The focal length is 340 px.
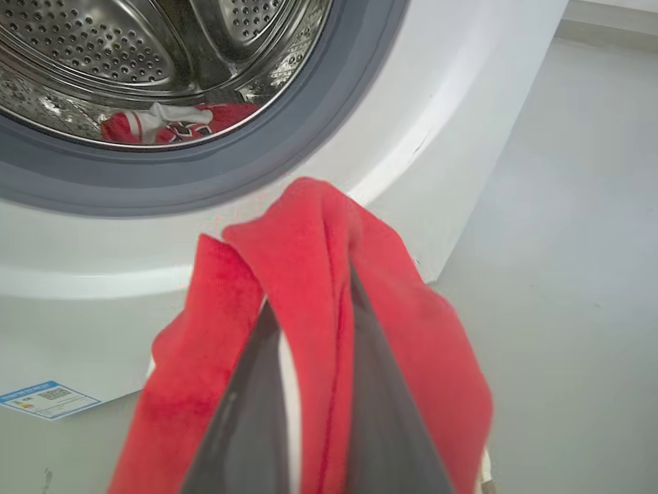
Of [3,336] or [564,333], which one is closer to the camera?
[3,336]

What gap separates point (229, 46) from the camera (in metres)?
0.551

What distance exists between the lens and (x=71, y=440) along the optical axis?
0.454m

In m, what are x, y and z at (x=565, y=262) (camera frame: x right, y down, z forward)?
(0.433, 0.028, 0.619)

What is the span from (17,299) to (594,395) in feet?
2.255

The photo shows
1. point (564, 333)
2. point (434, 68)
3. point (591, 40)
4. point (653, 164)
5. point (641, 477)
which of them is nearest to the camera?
point (434, 68)

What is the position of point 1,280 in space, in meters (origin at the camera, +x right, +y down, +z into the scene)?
(-0.257, 0.027, 0.252)

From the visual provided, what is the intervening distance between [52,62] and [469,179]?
0.608 m

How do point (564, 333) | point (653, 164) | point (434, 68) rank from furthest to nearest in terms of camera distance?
point (653, 164) → point (564, 333) → point (434, 68)

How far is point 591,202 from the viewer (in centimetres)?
71.4

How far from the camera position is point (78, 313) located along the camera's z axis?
299mm

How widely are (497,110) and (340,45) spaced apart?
0.157m

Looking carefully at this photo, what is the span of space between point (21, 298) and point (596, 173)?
1.030 metres

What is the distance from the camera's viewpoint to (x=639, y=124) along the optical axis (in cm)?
88.5

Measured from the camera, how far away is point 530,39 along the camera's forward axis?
25.5 centimetres

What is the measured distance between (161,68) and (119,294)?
1.379 feet

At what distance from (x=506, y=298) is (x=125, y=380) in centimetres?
58.6

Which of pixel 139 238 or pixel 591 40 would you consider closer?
pixel 139 238

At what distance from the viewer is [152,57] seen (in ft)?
1.710

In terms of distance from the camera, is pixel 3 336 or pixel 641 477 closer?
pixel 3 336

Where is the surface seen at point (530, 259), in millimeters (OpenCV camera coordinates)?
(372, 23, 625)

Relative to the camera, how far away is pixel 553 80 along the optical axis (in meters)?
1.033

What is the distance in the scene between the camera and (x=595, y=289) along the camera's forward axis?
0.583m
